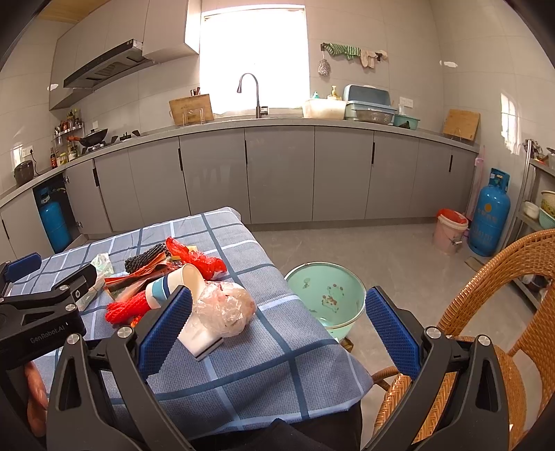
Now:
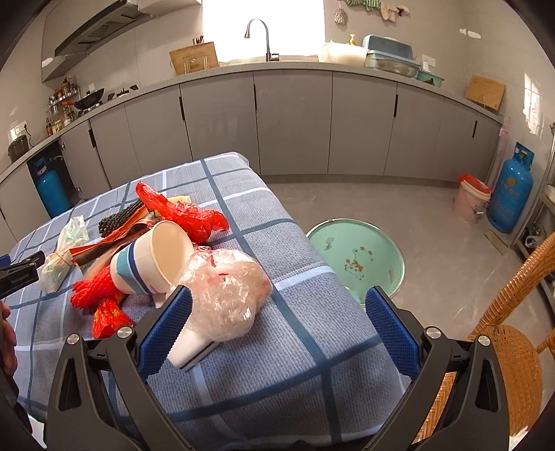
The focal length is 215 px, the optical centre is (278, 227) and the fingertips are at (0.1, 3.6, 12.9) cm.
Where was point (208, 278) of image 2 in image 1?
[218, 296]
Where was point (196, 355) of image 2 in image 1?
[207, 348]
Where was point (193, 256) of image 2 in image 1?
[208, 285]
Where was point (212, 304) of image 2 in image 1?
[220, 311]
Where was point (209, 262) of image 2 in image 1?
[219, 288]
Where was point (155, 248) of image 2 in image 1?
[183, 280]
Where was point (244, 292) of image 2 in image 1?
[239, 304]
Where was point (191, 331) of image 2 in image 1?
[206, 330]
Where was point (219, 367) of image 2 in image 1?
[222, 357]
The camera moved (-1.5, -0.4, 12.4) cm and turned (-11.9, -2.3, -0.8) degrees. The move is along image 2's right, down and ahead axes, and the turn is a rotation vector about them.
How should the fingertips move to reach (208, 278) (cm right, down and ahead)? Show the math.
Same point in image 1: (218, 296)
Lens distortion: too large to triangulate
Depth by eye ≈ 14.3 cm
Right of the camera ≈ -4.9 cm
Down from the camera ≈ 3.5 cm
Offset = (right, down, depth) − fingertips = (-4.9, 3.5, 14.3) − (0.1, 3.6, 12.9) = (-5.0, -0.1, 1.4) cm
Between the fingers? maybe
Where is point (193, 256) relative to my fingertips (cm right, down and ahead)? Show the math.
Same point in image 1: (208, 285)
Lens distortion: small
With the camera's turn undone = (208, 285) rotated by (11.9, 2.3, 0.8) degrees = (219, 238)
Parallax in x = 219 − 193 = 26 px
Pixels from centre = 219 − 278 = -59 px
Depth = (focal length × move right − pixels from centre × move ahead) / parallax = (215 × (-1.5) − (-59) × 12.4) / 26 = (-322.5 − (-731.6)) / 26 = 409.1 / 26 = 15.7 cm
Right of the camera ≈ -6.6 cm
Down from the camera ≈ 2.3 cm
Offset = (right, down, depth) − fingertips = (-6.6, 2.3, 15.7) − (0.1, 3.6, 12.9) = (-6.7, -1.3, 2.8) cm
Between the fingers? no
